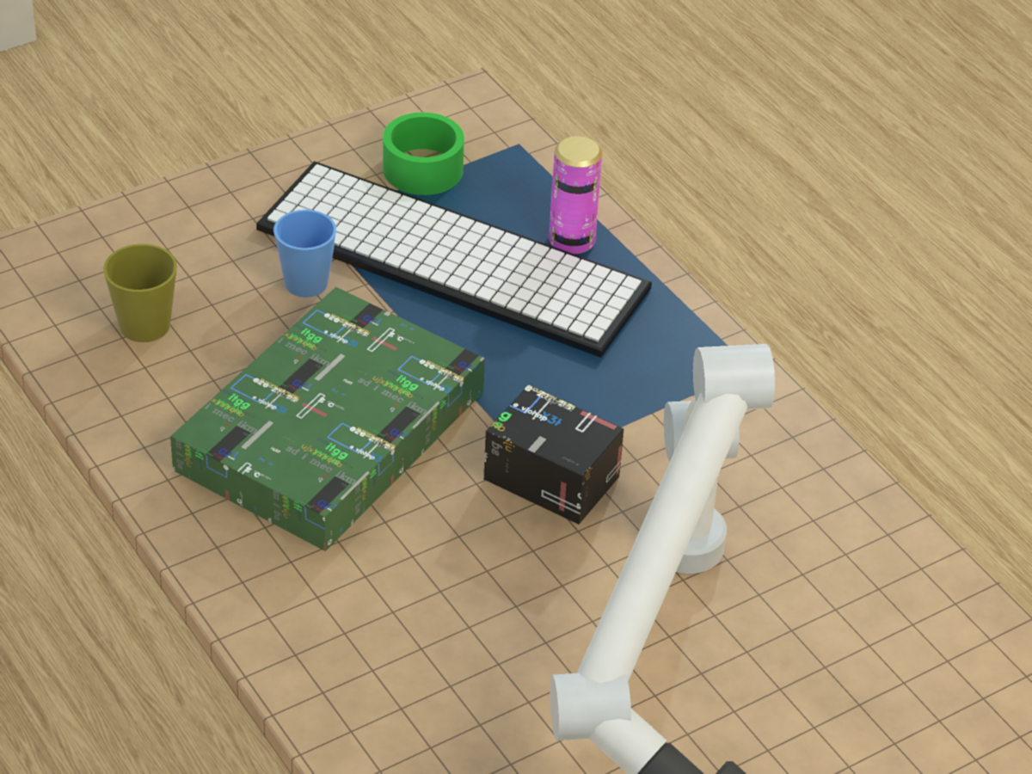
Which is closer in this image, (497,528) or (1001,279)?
(497,528)

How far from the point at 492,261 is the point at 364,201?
6.93 inches

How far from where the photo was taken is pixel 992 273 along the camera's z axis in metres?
4.255

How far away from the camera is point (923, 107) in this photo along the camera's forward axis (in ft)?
15.018

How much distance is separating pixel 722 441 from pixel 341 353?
22.40 inches

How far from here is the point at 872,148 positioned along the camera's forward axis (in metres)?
4.486

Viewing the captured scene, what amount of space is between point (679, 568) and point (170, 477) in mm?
529

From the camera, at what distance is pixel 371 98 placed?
178.39 inches

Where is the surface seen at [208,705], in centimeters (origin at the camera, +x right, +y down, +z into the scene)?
(-42.1, 43.6, 353.0)

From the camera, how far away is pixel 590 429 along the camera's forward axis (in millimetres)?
2614

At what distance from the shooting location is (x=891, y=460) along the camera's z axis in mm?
3929

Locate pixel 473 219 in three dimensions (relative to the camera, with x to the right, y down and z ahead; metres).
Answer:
(-0.048, -0.190, 2.936)

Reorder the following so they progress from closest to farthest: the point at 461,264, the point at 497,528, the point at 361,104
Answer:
the point at 497,528 < the point at 461,264 < the point at 361,104

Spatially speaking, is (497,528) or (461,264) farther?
(461,264)

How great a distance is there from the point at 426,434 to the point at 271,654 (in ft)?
1.036

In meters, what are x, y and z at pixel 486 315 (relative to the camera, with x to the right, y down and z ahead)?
(-0.033, -0.079, 2.836)

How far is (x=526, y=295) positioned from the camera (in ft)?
9.320

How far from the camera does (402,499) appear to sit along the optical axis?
8.636ft

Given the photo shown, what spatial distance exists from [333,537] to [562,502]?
0.769ft

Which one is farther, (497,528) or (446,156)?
(446,156)

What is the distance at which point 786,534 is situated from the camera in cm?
261.8

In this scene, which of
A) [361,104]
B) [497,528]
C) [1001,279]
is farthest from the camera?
[361,104]

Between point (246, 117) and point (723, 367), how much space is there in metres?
2.331
